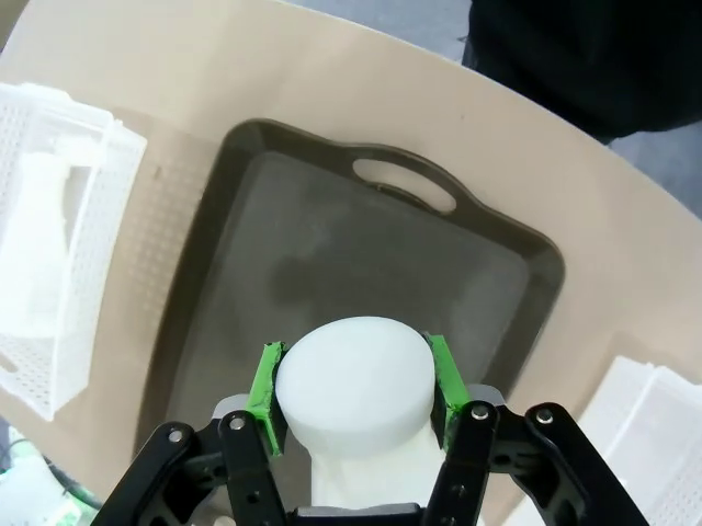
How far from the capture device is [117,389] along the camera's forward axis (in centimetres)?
35.0

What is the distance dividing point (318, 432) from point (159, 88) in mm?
347

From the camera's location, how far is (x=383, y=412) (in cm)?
11.2

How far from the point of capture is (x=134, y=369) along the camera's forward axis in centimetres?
34.5

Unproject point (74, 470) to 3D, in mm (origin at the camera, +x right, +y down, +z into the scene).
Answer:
(-356, 254, 371)

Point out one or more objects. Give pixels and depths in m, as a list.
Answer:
- tray [329, 252]: 0.315 m

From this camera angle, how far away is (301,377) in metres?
0.126

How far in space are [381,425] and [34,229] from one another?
17.27 inches

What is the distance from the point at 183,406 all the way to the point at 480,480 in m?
0.334

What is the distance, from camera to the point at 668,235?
0.964 feet

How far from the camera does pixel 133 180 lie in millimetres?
323

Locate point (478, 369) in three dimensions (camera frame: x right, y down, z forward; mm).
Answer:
(107, 82, 318)

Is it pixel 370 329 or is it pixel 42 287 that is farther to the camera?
pixel 42 287

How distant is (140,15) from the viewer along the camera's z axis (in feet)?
1.013

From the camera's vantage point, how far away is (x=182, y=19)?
0.307 m

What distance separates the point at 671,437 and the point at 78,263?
0.621 meters

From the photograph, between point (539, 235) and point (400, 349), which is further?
point (539, 235)

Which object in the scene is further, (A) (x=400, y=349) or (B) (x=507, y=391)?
(B) (x=507, y=391)
